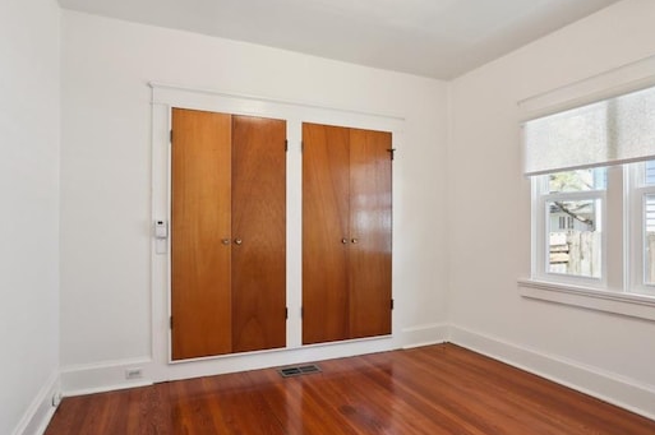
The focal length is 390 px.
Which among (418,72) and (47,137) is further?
(418,72)

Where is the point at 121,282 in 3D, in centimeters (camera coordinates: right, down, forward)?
(-149, 48, 287)

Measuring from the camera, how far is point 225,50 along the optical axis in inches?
126

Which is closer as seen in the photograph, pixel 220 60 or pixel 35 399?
pixel 35 399

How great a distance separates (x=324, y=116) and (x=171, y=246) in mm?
1703

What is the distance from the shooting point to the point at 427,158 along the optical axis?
13.1 ft

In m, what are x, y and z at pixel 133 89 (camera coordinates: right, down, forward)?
(-1.42, -0.94, 2.94)

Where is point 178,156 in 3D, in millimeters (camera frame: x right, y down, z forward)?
(-1130, -463, 3011)

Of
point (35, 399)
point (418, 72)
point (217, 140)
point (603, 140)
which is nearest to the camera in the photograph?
point (35, 399)

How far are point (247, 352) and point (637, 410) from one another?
2743 mm

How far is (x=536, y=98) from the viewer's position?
10.1 feet

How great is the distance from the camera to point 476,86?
146 inches

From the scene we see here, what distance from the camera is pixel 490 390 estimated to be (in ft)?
8.89

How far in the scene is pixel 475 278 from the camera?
369 centimetres

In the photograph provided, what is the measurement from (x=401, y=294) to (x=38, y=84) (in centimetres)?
321

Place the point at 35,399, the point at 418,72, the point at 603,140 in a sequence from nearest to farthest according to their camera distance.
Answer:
the point at 35,399
the point at 603,140
the point at 418,72

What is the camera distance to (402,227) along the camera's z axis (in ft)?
12.6

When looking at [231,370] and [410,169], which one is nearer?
[231,370]

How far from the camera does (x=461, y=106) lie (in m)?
3.92

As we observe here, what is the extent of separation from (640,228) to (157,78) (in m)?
3.54

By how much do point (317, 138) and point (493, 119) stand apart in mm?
1629

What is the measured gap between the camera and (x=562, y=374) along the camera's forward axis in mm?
2805

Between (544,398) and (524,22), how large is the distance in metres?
2.69
